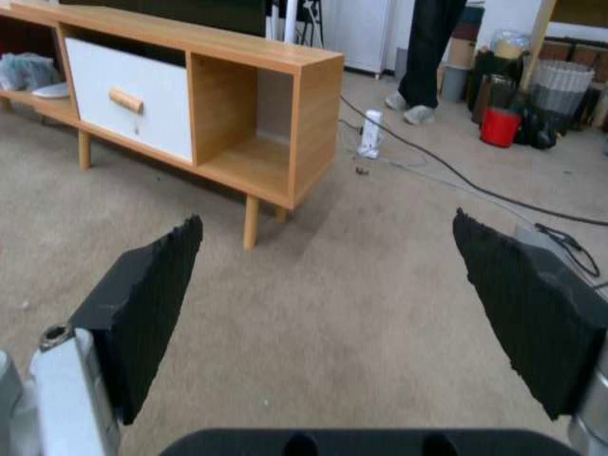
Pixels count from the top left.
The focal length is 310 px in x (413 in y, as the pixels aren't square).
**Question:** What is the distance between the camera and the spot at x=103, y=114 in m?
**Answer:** 0.92 metres

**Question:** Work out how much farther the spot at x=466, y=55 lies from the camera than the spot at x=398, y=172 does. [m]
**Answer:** 1.28 metres

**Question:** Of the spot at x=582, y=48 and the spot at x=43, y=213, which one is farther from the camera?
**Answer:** the spot at x=582, y=48

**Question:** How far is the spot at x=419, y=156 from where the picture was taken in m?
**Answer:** 1.60 metres

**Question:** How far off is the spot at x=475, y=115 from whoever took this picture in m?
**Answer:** 2.28 metres

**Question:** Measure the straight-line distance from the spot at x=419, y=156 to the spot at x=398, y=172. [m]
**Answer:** 0.28 metres

